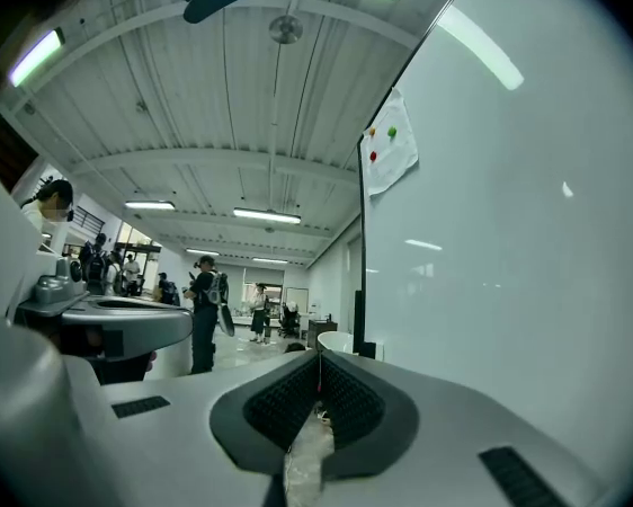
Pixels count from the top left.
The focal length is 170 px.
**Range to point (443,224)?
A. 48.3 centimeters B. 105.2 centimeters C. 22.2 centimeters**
C. 22.2 centimeters

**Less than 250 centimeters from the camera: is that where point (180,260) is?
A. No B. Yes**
A. No

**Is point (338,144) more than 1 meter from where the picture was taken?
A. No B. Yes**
B. Yes

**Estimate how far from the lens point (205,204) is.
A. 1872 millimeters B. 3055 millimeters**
B. 3055 millimeters

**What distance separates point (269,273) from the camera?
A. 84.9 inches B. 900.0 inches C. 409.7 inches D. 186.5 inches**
D. 186.5 inches

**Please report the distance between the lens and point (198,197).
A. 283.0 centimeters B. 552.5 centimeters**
A. 283.0 centimeters

